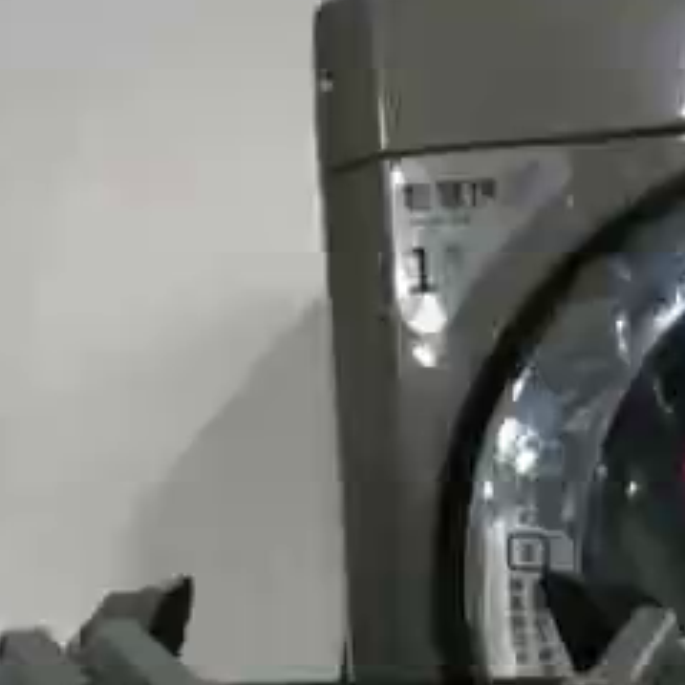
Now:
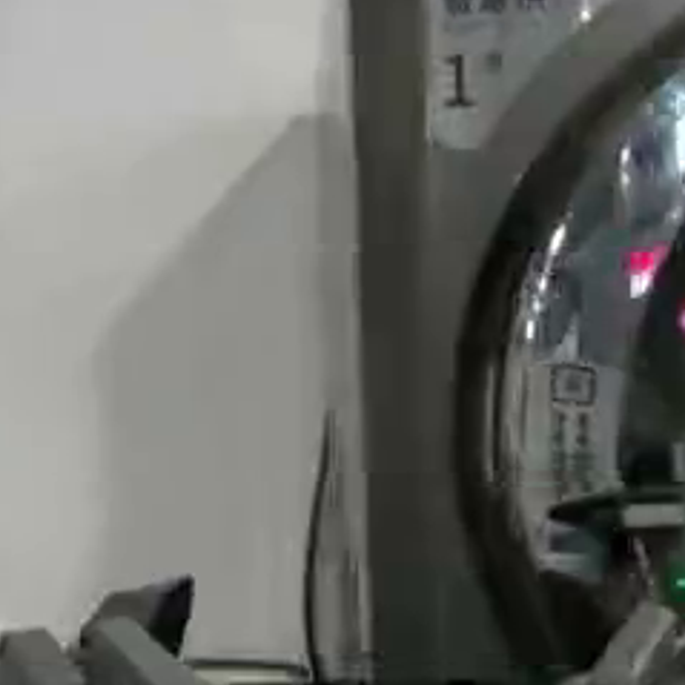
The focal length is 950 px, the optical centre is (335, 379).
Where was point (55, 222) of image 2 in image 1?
[89, 407]
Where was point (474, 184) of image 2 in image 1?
[440, 365]
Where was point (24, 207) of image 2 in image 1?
[60, 394]
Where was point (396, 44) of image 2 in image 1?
[364, 241]
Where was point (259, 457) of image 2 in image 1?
[284, 635]
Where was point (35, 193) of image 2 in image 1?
[71, 380]
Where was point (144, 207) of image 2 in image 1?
[173, 391]
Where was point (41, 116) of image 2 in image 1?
[79, 309]
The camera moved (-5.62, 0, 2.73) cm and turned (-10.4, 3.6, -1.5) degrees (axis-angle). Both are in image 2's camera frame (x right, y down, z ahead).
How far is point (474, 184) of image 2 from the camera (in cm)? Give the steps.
Same point in image 1: (440, 365)
Lens distortion: small
Without the rotation = (440, 365) rotated by (10.4, -3.6, 1.5) degrees = (384, 193)
Disparity in x = 384 - 474 = -90 px
Pixels from centre = 384 - 335 = 49 px
Depth = (focal length * move right - pixels from centre * move ahead) / disparity = (950 * (-5.62) - 49 * 2.73) / (-90) = (-5339 - 133.77) / (-90) = -5472.77 / (-90) = 60.8 cm
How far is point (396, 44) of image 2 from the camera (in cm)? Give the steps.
Same point in image 1: (364, 241)
Lens distortion: small
Without the rotation = (364, 241) rotated by (10.4, -3.6, 1.5) degrees = (310, 58)
Disparity in x = 310 - 396 = -86 px
Pixels from centre = 310 - 335 = -25 px
Depth = (focal length * move right - pixels from centre * move ahead) / disparity = (950 * (-5.62) - (-25) * 2.73) / (-86) = (-5339 - (-68.25)) / (-86) = -5270.75 / (-86) = 61.3 cm
